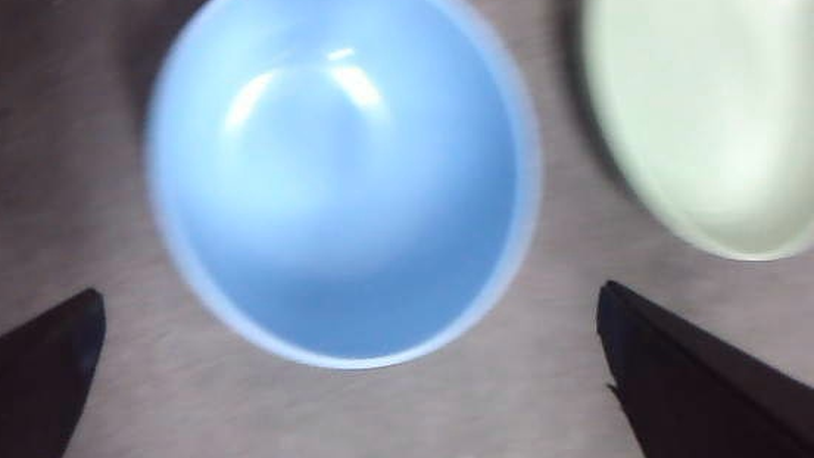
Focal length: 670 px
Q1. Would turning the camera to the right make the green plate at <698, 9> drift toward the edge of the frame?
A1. no

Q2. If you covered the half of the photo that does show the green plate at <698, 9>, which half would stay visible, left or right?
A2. left

